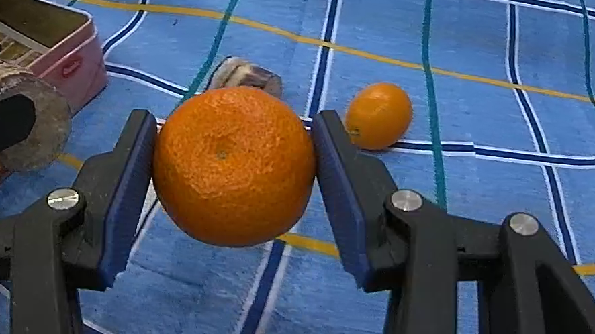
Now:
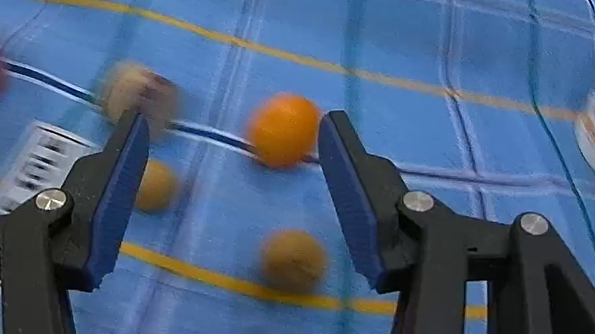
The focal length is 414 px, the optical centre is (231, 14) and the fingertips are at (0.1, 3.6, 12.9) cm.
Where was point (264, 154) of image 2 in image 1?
[362, 137]
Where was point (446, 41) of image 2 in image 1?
[510, 42]
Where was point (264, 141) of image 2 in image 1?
[362, 125]
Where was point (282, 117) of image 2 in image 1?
[379, 102]
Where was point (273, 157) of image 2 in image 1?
[370, 139]
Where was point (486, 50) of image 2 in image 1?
[545, 49]
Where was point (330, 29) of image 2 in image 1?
[406, 32]
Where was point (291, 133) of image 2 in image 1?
[388, 115]
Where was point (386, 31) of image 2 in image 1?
[456, 33]
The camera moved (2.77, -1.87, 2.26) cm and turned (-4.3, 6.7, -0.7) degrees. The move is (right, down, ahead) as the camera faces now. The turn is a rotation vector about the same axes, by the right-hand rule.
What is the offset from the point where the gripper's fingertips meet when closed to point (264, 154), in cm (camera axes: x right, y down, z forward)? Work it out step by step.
Same point in image 1: (362, 137)
Lens distortion: large, but it mostly cancels out here
Corrected for the turn = (362, 137) rotated by (4.3, -6.7, 0.7) degrees = (307, 102)
Disparity in y = 102 − 154 = -52 px
Pixels from centre = 102 − 14 = 88 px
Depth = (focal length × move down − pixels from centre × move ahead) / disparity = (414 × (-1.87) − 88 × 2.26) / (-52) = (-774.18 − 198.88) / (-52) = -973.06 / (-52) = 18.7 cm
Right of the camera ≈ 1.6 cm
Down from the camera ≈ 6.6 cm
Offset = (right, down, depth) − fingertips = (1.6, 6.6, 18.7) − (0.1, 3.6, 12.9) = (1.5, 3.0, 5.8) cm
Between the fingers? no
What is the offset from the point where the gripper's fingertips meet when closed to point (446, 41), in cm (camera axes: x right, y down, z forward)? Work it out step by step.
Same point in image 1: (510, 42)
Lens distortion: large, but it mostly cancels out here
Corrected for the turn = (510, 42) rotated by (4.3, -6.7, 0.7) degrees = (444, 13)
Disparity in y = 13 − 41 = -28 px
Pixels from centre = 13 − 14 = -1 px
Depth = (focal length × move down − pixels from centre × move ahead) / disparity = (414 × (-1.87) − (-1) × 2.26) / (-28) = (-774.18 − (-2.26)) / (-28) = -771.92 / (-28) = 27.6 cm
Right of the camera ≈ 15.9 cm
Down from the camera ≈ 2.0 cm
Offset = (right, down, depth) − fingertips = (15.9, 2.0, 27.6) − (0.1, 3.6, 12.9) = (15.8, -1.6, 14.7) cm
Between the fingers? no
